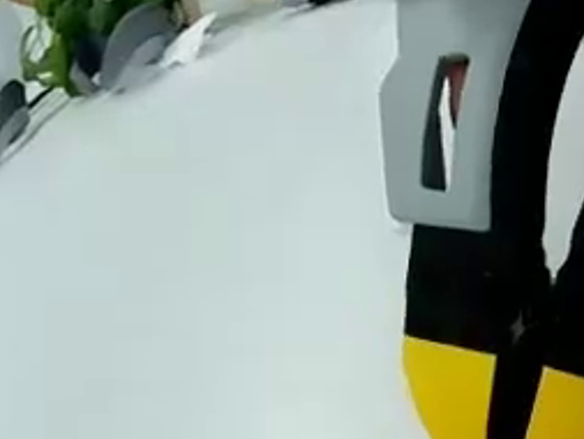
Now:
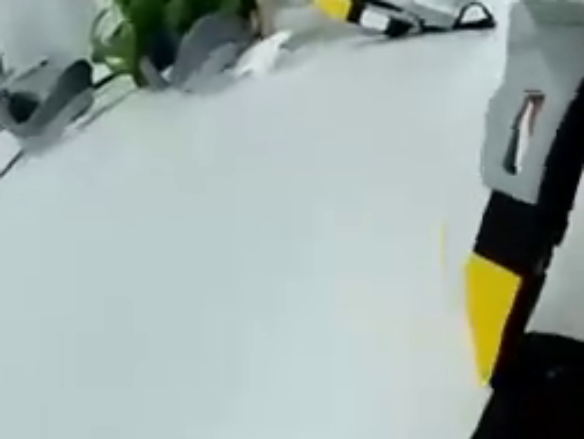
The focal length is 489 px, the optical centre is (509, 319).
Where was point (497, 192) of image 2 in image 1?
moved
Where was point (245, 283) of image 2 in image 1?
[182, 272]
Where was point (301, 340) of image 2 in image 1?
[239, 323]
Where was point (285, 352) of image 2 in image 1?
[223, 337]
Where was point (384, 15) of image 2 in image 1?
out of view
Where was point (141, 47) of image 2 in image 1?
[69, 56]
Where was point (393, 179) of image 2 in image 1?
[323, 144]
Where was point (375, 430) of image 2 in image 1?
[318, 406]
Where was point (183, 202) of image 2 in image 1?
[119, 202]
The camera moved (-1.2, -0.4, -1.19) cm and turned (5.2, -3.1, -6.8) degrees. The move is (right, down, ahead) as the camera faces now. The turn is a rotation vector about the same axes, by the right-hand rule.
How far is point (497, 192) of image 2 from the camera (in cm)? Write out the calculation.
Match in image 1: it moved, so can't triangulate
Depth by eye ≈ 15.5 cm
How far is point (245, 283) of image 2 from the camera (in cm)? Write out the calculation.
Match in image 1: (182, 272)
Lens distortion: too large to triangulate
Depth by eye ≈ 21.7 cm
